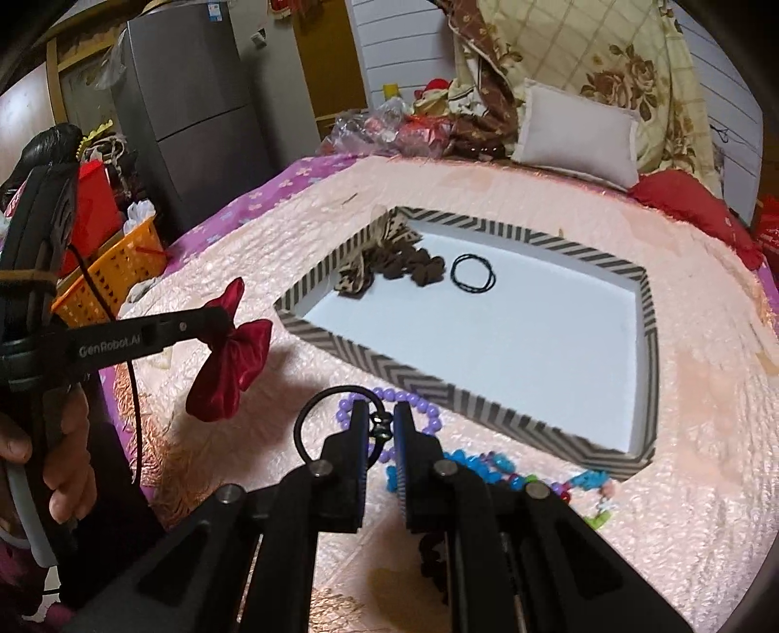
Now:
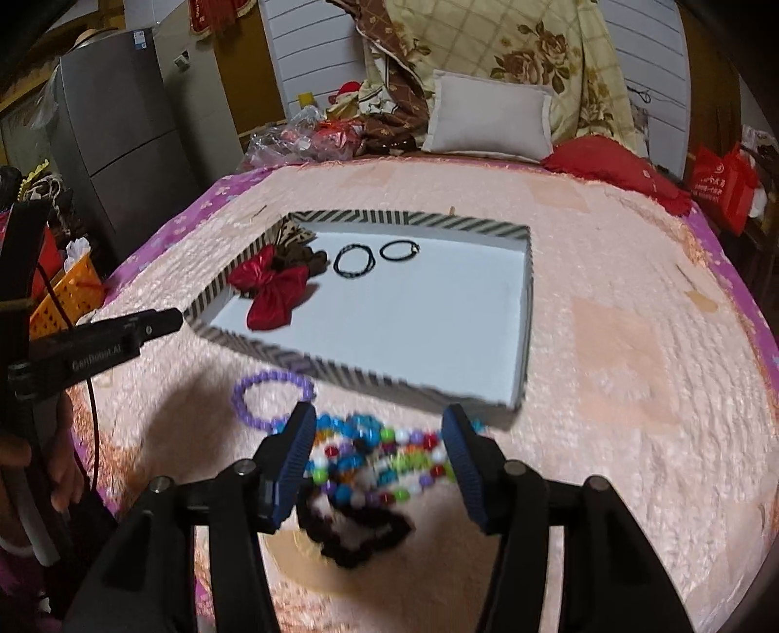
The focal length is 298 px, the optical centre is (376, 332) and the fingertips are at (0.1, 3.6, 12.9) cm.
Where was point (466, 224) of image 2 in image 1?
[587, 254]
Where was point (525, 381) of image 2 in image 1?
[655, 436]
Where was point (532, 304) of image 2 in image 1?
[657, 354]
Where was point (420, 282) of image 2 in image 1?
[537, 307]
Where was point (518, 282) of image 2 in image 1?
[632, 324]
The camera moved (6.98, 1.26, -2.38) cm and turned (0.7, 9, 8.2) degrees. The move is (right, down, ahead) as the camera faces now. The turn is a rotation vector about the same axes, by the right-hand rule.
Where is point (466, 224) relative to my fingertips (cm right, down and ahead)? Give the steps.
In image 1: (587, 254)
Lens distortion: too large to triangulate
Estimated depth ≈ 31.5 cm
Right of the camera ≈ 10.3 cm
Down from the camera ≈ -12.5 cm
From the fingertips = (right, down, depth) - fingertips = (10.3, -12.5, 31.5) - (0.1, 3.6, 12.9) = (10.2, -16.1, 18.6) cm
Is that point where the fingertips would close? no
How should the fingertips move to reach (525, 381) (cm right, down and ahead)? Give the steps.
In image 1: (655, 436)
Lens distortion: too large to triangulate
Estimated depth ≈ 16.4 cm
Right of the camera ≈ 9.1 cm
Down from the camera ≈ 3.0 cm
From the fingertips = (right, down, depth) - fingertips = (9.1, 3.0, 16.4) - (0.1, 3.6, 12.9) = (9.0, -0.6, 3.5) cm
Is that point where the fingertips would close? no
